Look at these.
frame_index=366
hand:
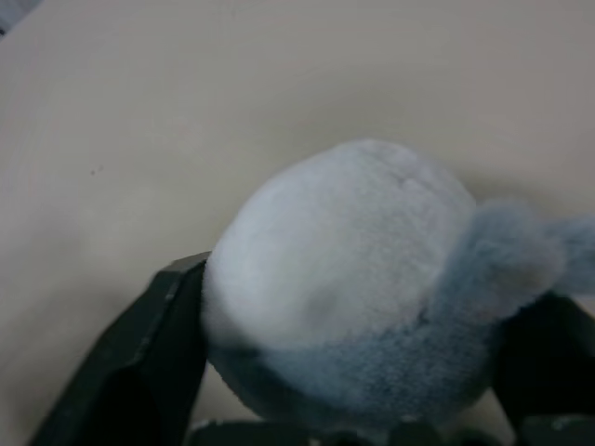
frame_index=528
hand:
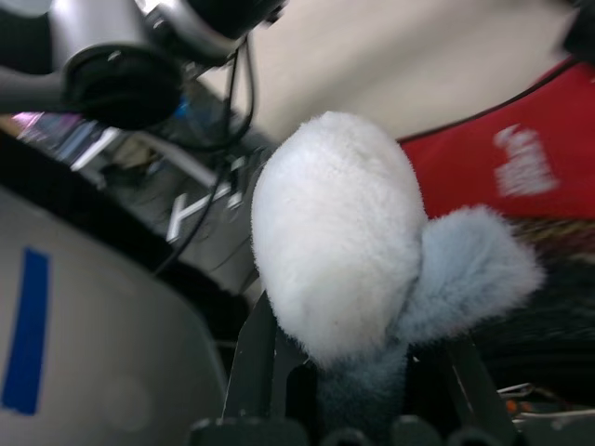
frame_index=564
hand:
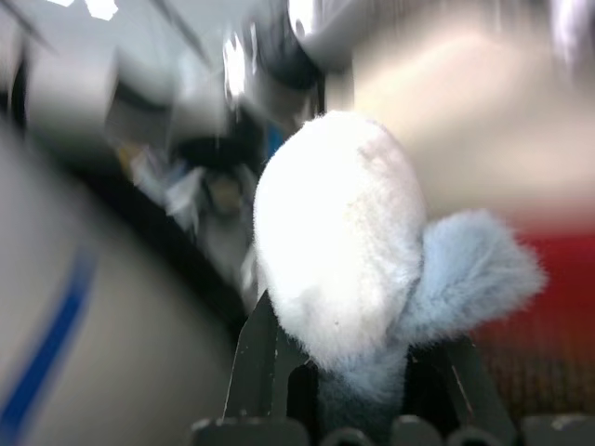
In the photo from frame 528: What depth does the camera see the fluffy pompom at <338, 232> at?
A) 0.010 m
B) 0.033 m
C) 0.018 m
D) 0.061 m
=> D
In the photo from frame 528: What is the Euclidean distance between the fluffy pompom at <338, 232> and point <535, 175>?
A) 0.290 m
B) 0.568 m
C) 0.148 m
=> C
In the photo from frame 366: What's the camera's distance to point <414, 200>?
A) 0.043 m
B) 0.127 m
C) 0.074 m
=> C
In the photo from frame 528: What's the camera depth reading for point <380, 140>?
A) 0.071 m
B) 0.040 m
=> A
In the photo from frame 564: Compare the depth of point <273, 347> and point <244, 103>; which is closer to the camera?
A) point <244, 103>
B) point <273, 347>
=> B
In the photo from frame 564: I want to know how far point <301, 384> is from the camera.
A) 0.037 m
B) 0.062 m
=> B
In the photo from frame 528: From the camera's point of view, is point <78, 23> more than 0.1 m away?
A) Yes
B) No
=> A
